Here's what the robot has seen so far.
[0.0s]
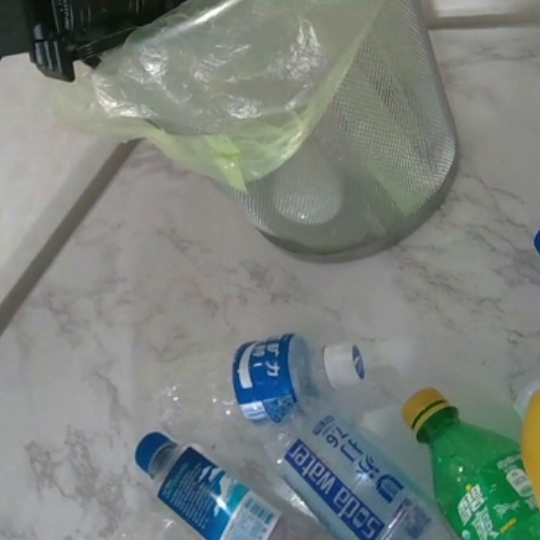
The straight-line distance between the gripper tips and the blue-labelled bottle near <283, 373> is 33.0 cm.
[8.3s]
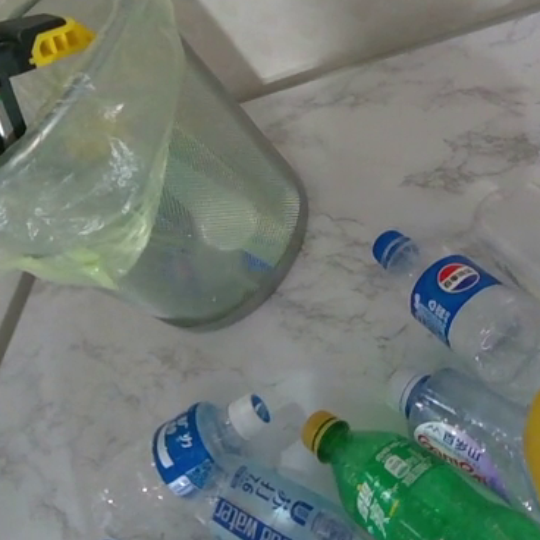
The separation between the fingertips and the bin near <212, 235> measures 38.8 cm.
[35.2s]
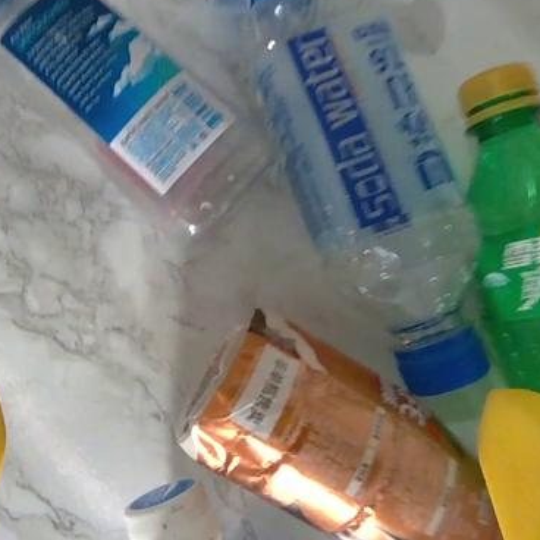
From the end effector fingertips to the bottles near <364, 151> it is 13.0 cm.
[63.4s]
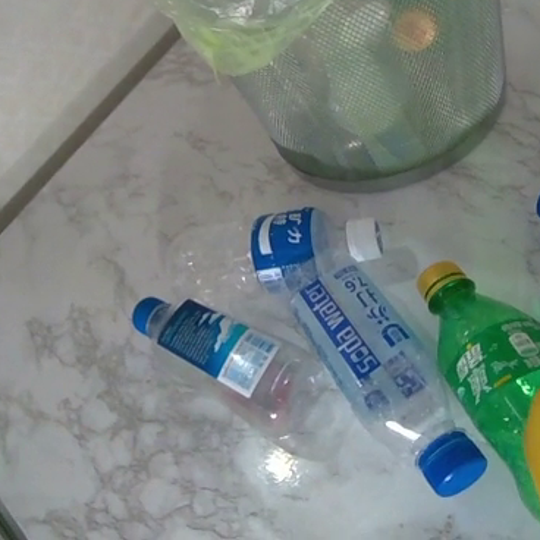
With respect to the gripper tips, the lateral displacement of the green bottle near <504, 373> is 13.2 cm right.
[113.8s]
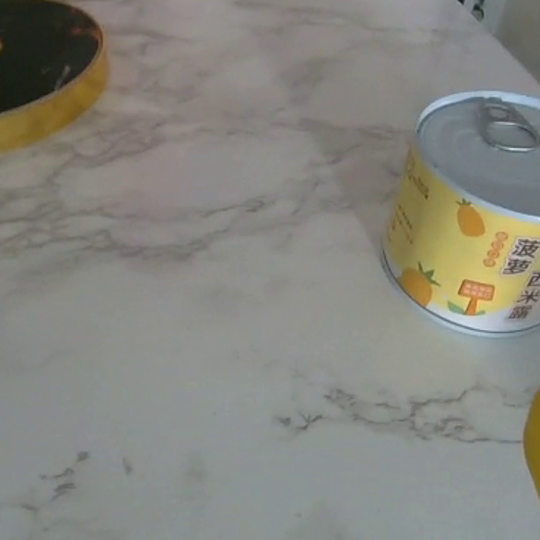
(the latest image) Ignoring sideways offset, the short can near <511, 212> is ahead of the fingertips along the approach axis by 9.5 cm.
